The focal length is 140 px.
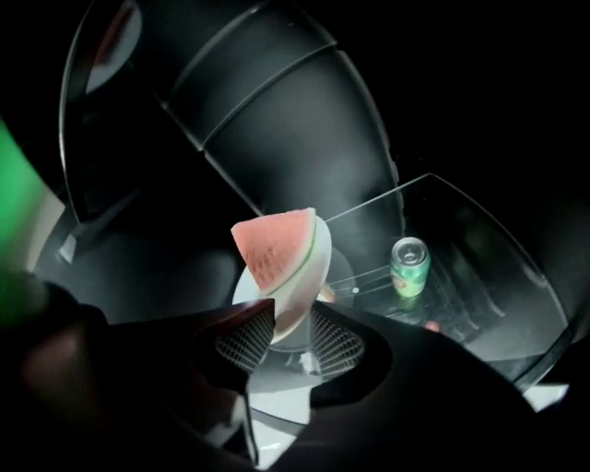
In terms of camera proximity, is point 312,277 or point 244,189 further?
point 244,189

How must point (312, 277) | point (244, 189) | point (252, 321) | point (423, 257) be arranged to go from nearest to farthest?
point (252, 321)
point (312, 277)
point (423, 257)
point (244, 189)

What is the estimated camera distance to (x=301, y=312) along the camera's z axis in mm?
99

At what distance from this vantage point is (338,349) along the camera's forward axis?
63 mm

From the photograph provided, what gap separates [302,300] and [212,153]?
265 mm

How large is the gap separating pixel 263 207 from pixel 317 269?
0.656 ft

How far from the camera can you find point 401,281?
0.628 ft

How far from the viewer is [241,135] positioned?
0.596 feet

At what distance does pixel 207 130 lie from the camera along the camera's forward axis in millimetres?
176

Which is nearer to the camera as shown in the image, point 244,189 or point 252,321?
point 252,321

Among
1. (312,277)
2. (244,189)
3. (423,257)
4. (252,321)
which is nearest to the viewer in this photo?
(252,321)

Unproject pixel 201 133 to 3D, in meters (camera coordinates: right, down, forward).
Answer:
(-0.157, -0.172, 0.178)

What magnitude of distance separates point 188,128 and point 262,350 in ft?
1.072

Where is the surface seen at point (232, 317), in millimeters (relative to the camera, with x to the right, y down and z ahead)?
(-33, 44, 64)

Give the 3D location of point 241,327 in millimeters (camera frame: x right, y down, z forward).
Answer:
(-28, 49, 64)

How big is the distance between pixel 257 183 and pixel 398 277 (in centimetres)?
28.9

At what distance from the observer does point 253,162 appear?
0.210 metres

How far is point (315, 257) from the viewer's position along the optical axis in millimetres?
102

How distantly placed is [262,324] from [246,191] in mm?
227

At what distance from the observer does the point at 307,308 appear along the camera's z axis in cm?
9.9

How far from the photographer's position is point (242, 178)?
0.231 metres

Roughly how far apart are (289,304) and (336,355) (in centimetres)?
4.9
